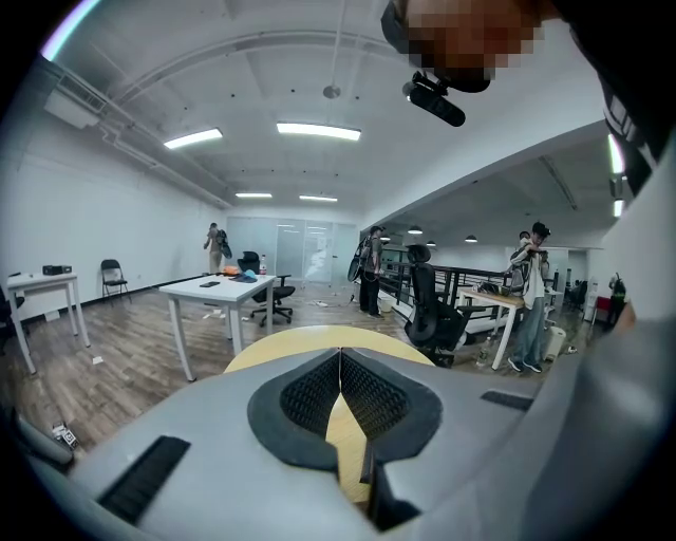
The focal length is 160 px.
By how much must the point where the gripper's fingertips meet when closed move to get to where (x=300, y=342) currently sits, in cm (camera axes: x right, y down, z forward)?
(-14.9, 20.6, 42.6)

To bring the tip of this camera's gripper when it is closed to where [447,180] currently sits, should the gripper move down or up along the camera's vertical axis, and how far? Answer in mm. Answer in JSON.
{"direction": "up", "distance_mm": 1320}

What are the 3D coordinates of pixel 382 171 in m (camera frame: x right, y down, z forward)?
(1.236, -2.841, 4.092)

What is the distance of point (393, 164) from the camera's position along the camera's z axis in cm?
341.3

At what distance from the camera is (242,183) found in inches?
194.24

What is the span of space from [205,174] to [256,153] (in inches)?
67.34

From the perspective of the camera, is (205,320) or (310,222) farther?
(310,222)

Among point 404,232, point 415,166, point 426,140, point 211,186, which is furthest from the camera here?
point 404,232

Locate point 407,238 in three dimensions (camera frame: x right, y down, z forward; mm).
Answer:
(3297, -1580, 7418)

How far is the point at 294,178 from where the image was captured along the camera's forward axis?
495.7 centimetres

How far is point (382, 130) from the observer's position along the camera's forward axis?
255.2 centimetres

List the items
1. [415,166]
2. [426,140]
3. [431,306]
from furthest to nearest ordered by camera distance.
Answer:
[415,166] → [426,140] → [431,306]

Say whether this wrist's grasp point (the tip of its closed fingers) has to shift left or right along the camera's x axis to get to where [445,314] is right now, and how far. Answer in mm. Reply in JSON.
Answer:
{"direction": "right", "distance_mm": 815}

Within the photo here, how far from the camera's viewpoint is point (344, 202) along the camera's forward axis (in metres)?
5.784

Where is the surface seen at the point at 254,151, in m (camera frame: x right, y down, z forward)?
(-2.227, -3.094, 3.303)

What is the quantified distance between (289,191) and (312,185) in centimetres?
85.4

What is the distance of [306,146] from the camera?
3.253m

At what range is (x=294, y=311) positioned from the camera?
8.964 feet

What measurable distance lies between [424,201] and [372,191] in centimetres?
278.7

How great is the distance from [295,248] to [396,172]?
4.064 meters

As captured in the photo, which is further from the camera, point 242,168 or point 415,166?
point 242,168

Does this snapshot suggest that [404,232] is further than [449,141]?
Yes

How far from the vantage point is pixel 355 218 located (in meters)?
5.882

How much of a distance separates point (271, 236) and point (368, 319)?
460.8 cm

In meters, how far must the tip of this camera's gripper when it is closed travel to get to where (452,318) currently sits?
1.317

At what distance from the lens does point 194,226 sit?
3804mm

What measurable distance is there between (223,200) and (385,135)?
521.6 cm
